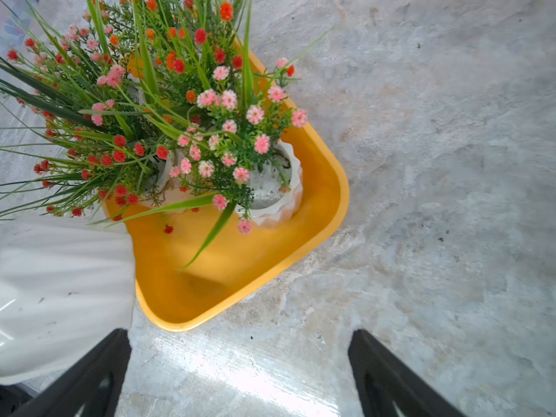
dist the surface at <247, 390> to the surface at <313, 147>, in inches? About 11.2 in.
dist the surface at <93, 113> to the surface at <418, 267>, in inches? About 14.8 in.
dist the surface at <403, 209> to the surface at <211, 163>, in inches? About 10.0 in.
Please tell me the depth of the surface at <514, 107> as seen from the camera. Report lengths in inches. About 13.2 in.
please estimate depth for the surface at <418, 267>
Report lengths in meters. About 0.302 m.
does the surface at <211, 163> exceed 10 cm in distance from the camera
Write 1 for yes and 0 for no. 1
